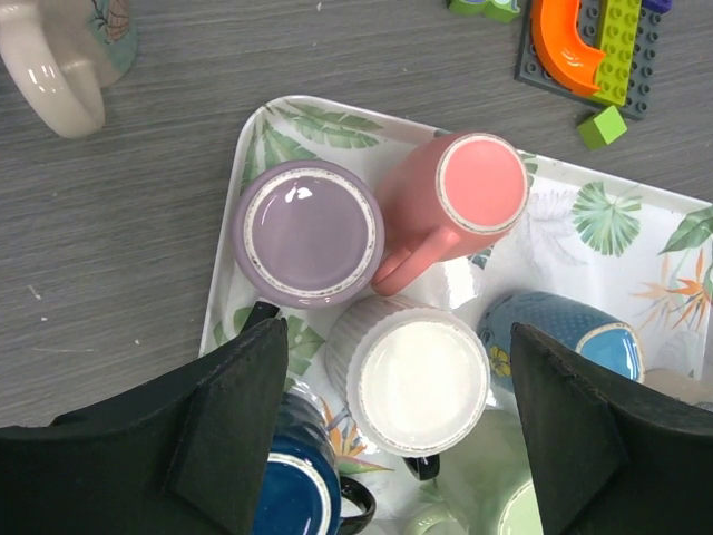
Which gripper side, left or right, should face away from the purple mug for a sideways push, as the camera sees it?
Answer:
Right.
Imagine wiping the image blank with a sideways stroke beginning at the right border. Does the leaf-print tray located at column 619, row 244 vanish ahead of the centre point?
Answer:
Yes.
Hand placement for shoving the purple mug toward the gripper: left or right side of it, from the camera's view?
Answer:
Left.
